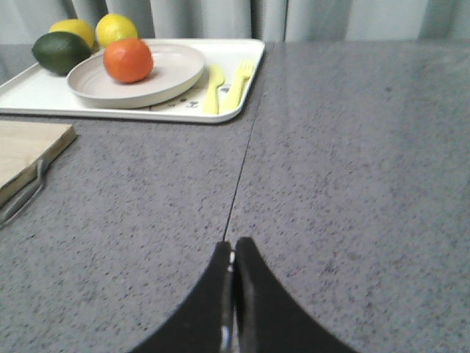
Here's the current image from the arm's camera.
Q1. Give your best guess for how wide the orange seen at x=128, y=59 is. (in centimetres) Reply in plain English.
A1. The real-world width of the orange seen at x=128, y=59 is close to 6.8 cm.

